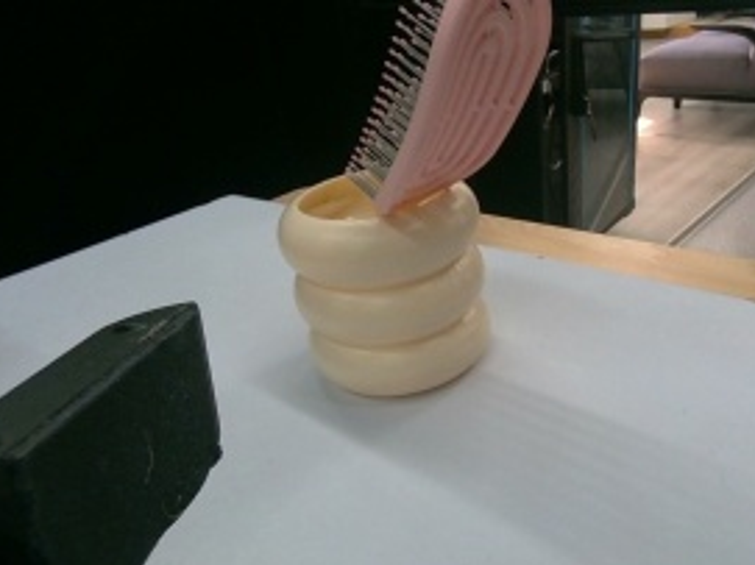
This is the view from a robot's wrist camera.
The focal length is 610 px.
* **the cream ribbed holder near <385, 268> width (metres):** 0.10
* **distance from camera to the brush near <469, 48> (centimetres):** 21
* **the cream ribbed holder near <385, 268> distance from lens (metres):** 0.28
